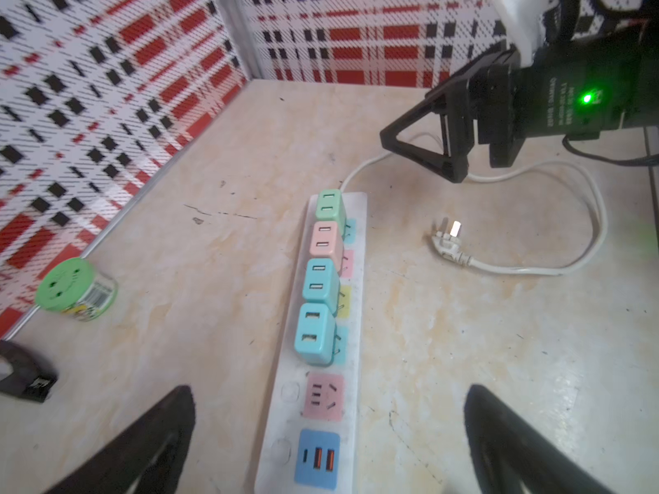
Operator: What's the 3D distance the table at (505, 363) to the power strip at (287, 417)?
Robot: 20.3 cm
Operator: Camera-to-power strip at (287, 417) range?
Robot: 24.3 cm
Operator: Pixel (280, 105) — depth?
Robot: 57.4 cm
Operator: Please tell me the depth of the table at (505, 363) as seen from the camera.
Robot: 25.8 cm
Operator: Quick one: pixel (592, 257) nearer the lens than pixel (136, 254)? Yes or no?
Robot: Yes
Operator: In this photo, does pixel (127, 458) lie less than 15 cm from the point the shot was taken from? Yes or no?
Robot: Yes
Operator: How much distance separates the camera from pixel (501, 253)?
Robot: 31.3 cm
